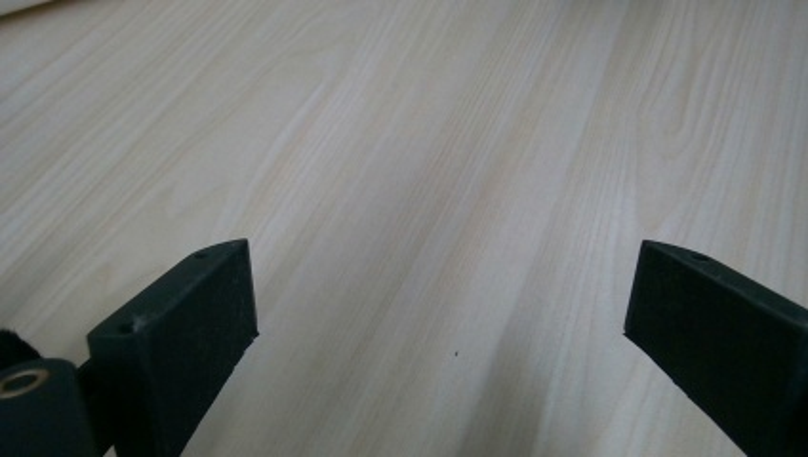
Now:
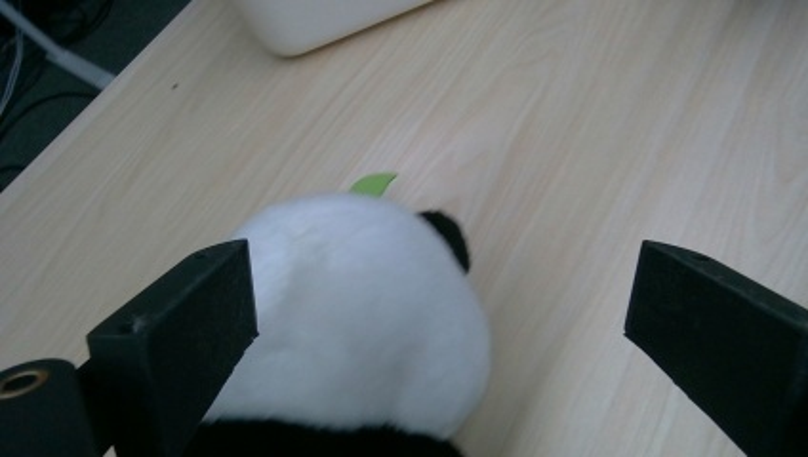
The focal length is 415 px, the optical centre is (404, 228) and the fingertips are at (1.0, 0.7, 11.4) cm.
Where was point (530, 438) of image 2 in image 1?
out of view
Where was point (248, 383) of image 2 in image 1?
out of view
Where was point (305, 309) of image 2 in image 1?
out of view
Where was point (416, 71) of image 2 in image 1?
[141, 63]
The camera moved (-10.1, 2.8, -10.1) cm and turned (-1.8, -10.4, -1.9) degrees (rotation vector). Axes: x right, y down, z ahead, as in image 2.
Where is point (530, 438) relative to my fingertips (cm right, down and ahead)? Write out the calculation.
Same point in image 1: out of view, so can't triangulate
Estimated depth ~ 21.5 cm
Right of the camera = (x - centre x) * depth / focal length = (530 - 404) * 21.5 / 415 = 6.5 cm
Down from the camera = (y - centre y) * depth / focal length = (438 - 228) * 21.5 / 415 = 10.9 cm
From the fingertips = (right, down, depth) - fingertips = (6.5, 10.9, 21.5) - (1.0, 0.7, 11.4) = (5.5, 10.2, 10.1) cm
Would closing now pinch that exact spot? no
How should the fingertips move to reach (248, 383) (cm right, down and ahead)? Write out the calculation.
Same point in image 1: out of view, so can't triangulate
Estimated depth ~ 14.5 cm
Right of the camera = (x - centre x) * depth / focal length = (248 - 404) * 14.5 / 415 = -5.5 cm
Down from the camera = (y - centre y) * depth / focal length = (383 - 228) * 14.5 / 415 = 5.4 cm
From the fingertips = (right, down, depth) - fingertips = (-5.5, 5.4, 14.5) - (1.0, 0.7, 11.4) = (-6.5, 4.7, 3.1) cm
Would closing now pinch that exact spot? no
